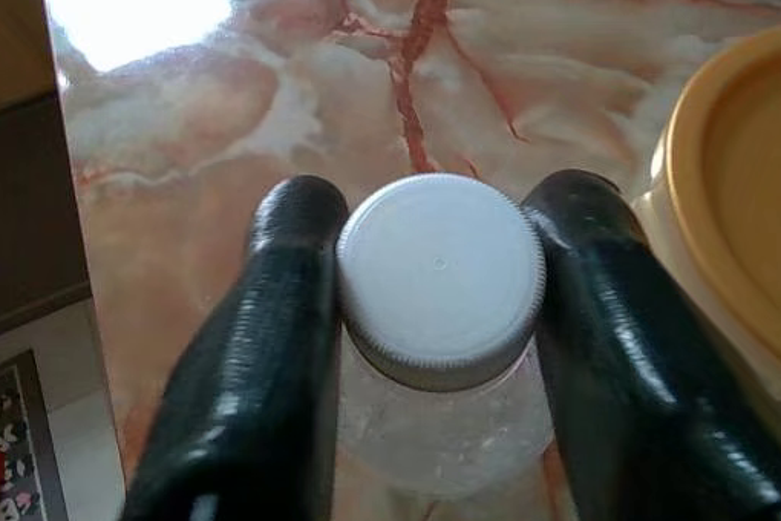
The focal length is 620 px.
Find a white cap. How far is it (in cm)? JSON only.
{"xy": [440, 259], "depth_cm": 8.6}
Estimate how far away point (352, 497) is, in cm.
19.7
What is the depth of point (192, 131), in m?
0.277
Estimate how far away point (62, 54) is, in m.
0.307
